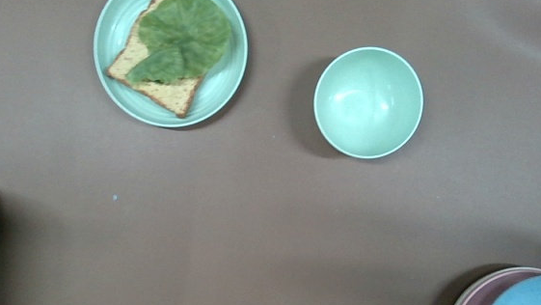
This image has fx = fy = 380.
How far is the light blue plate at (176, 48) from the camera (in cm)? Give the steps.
Real size ≈ 20.0 cm
Endpoints: (94, 48), (247, 48)
Size in pixels = 247 − 94 = 153 px
Distance from the camera = focal length × real size ÷ size in pixels = 380 × 20.0 ÷ 153 = 49.7 cm
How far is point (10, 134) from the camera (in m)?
0.52
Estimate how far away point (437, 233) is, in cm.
52.6
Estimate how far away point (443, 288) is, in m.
0.53
